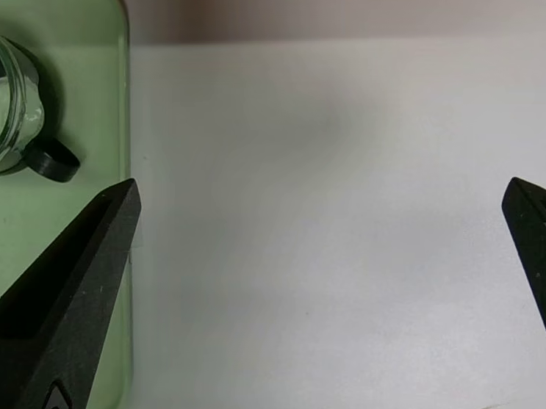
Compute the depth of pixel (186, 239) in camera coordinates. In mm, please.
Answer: Estimated at 278 mm.
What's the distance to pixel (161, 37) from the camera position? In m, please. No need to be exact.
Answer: It's roughly 0.28 m from the lens.
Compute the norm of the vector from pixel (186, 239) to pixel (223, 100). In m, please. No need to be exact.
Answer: approx 0.08 m
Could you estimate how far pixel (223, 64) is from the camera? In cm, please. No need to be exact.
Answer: 28 cm.
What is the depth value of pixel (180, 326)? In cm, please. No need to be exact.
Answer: About 28 cm.
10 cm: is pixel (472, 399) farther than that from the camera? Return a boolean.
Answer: True
